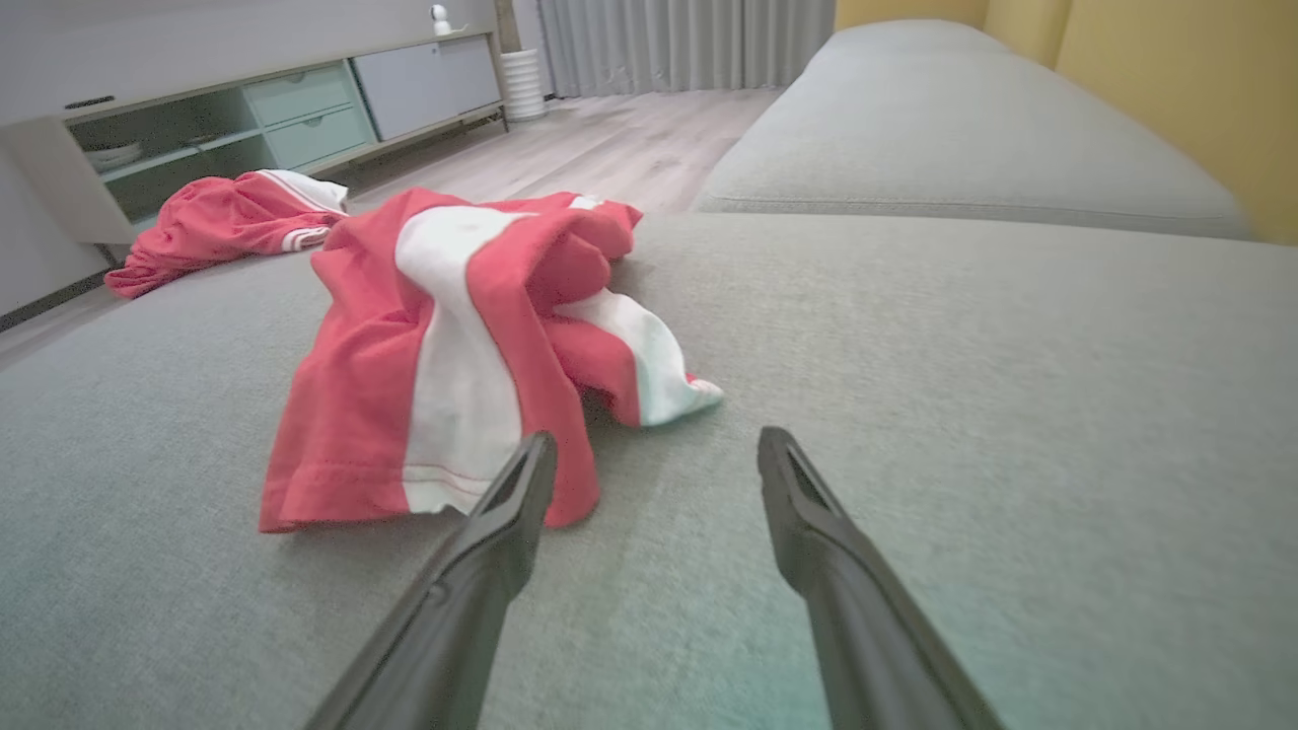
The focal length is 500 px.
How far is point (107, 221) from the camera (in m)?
1.388
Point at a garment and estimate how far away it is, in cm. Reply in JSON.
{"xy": [475, 327], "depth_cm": 15.5}
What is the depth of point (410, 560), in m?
0.169
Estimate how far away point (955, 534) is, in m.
0.149
